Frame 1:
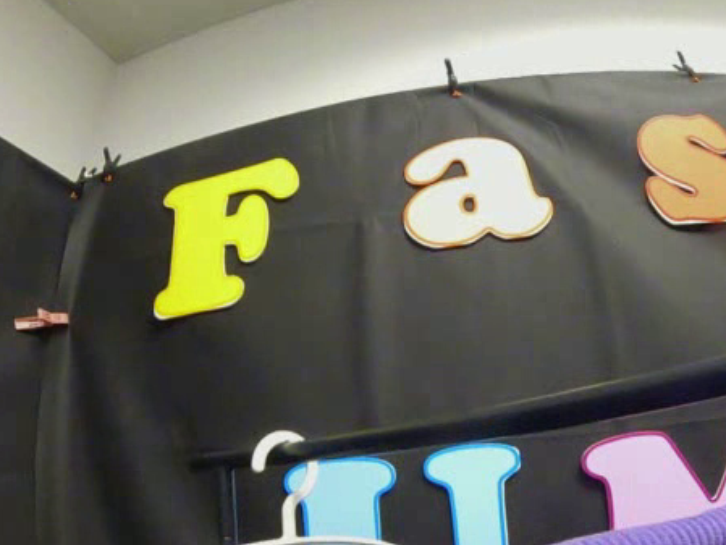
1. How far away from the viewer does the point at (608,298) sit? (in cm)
67.2 cm
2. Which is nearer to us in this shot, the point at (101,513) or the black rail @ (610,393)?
the black rail @ (610,393)
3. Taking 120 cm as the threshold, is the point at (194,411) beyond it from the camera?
nope
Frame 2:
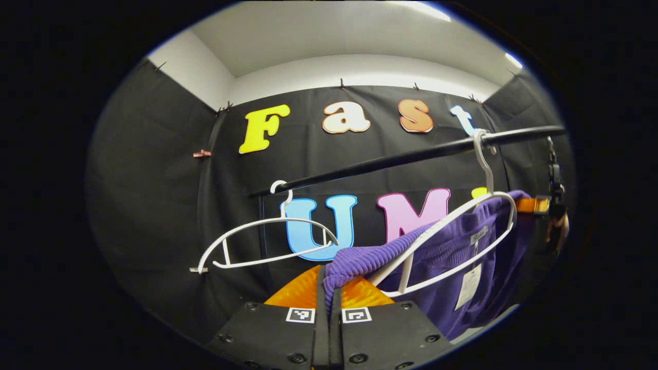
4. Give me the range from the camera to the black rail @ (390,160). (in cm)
20.3 cm
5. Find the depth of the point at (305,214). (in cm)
64.2 cm
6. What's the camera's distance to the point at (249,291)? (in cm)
59.3 cm
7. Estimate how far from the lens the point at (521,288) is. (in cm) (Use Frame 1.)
71.2 cm
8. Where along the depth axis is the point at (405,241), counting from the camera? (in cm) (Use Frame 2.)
12.7 cm
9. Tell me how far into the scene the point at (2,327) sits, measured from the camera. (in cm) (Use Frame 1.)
79.6 cm
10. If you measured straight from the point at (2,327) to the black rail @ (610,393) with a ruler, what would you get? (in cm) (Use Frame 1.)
98.4 cm
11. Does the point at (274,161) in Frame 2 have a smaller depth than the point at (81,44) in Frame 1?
yep
